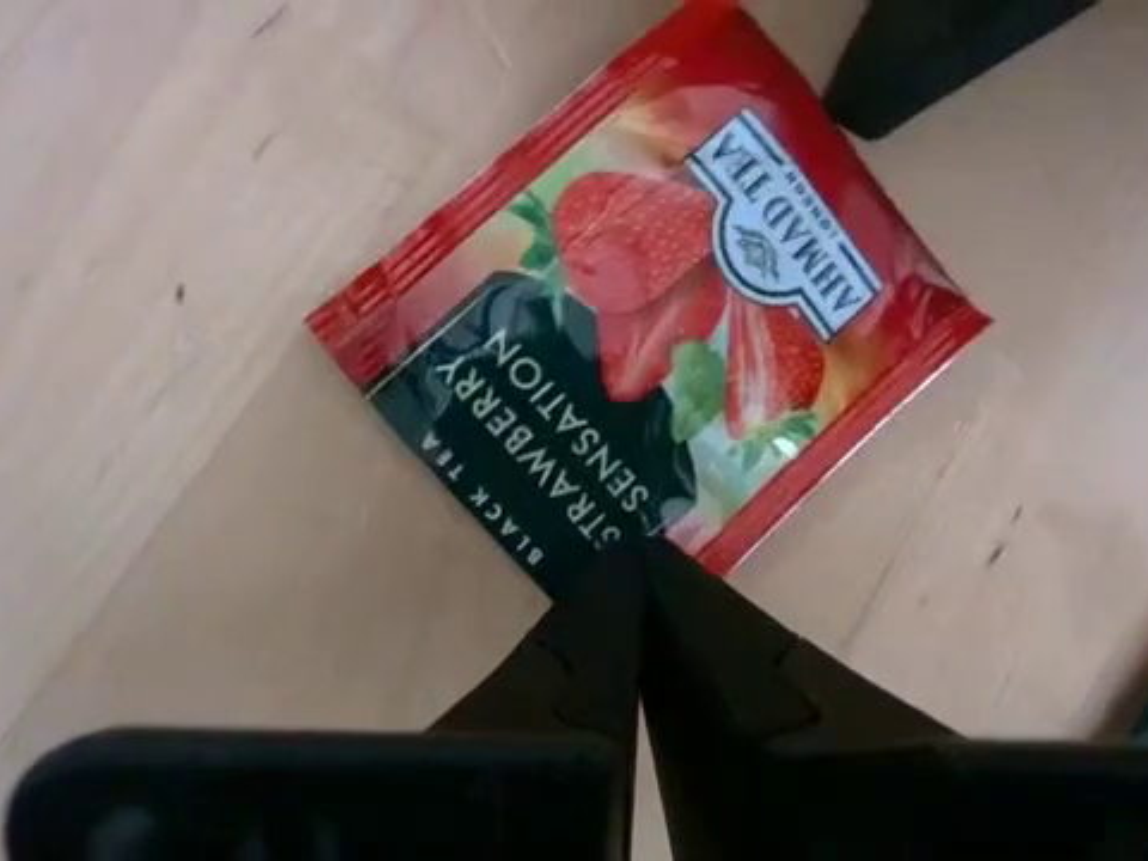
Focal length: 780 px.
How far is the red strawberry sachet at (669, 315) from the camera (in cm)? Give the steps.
True span ≈ 7.2 cm
Edge pixels: (457, 494), (856, 159)
Span in the image = √((856 − 457)² + (494 − 159)²) = 521 px
Depth = focal length × true span / span in the image = 780 × 7.2 / 521 = 10.8 cm
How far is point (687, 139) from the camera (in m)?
0.102
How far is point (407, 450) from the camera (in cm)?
10.0
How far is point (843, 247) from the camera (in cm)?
10.7
